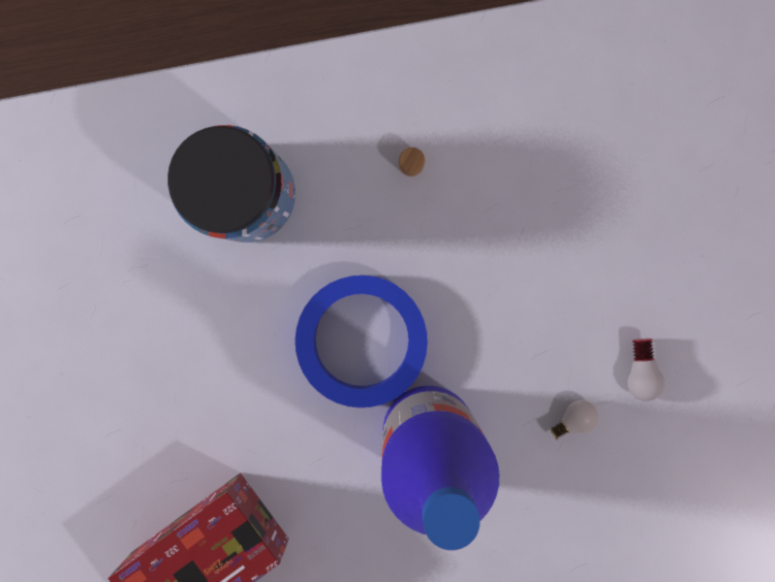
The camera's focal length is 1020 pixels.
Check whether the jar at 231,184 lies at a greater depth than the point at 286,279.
no
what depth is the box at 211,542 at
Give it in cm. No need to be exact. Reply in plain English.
About 77 centimetres from the camera.
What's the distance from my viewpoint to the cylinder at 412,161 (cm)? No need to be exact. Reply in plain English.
Estimated at 80 centimetres.
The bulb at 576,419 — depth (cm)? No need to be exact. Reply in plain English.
Roughly 81 centimetres from the viewpoint.
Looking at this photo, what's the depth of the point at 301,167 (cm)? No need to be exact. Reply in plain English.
Depth: 83 centimetres.
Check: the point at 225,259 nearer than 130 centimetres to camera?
yes
